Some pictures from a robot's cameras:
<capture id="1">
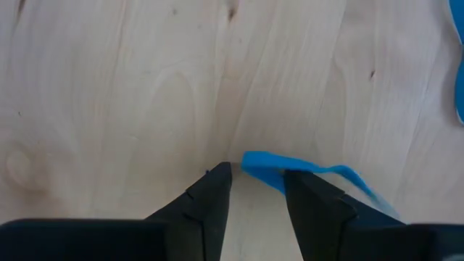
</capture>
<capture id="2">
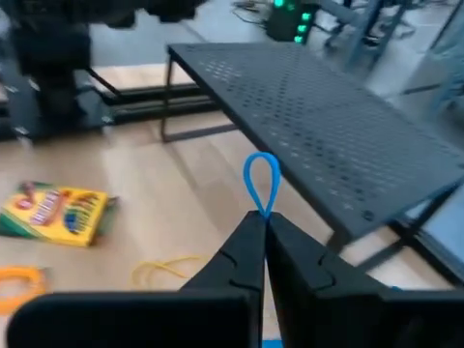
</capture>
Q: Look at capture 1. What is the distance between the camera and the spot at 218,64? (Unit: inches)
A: 3.6 inches
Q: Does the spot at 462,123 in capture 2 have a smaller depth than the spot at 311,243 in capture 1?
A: no
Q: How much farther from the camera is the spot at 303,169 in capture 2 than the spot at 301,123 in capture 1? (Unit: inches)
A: 6.8 inches
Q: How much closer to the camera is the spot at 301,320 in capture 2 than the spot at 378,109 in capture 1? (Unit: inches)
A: 0.9 inches
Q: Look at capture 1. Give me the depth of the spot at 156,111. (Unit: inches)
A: 3.7 inches
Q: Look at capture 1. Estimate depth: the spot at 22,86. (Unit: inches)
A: 3.6 inches
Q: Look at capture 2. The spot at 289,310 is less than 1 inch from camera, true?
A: no
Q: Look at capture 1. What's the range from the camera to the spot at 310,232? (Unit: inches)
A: 3.0 inches
